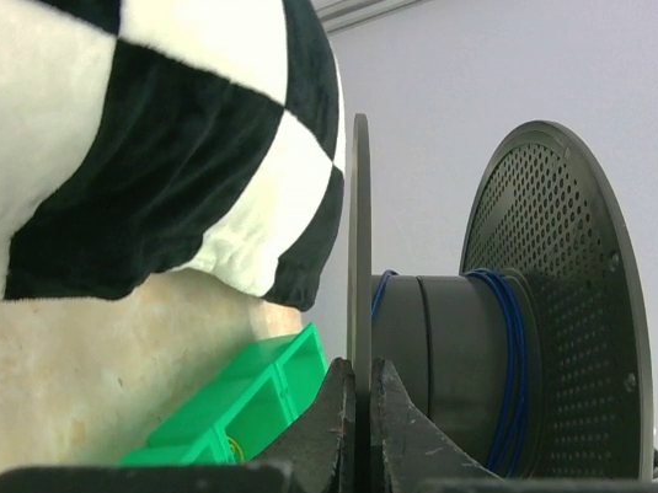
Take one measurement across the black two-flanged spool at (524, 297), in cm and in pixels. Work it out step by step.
Actual span ≈ 6.8 cm
Opposite edges: (350, 295), (643, 299)
Apparent span = √((643 - 350)² + (299 - 295)²) = 293 px
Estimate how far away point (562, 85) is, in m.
0.727
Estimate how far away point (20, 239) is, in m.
0.263
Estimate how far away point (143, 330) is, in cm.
47.9
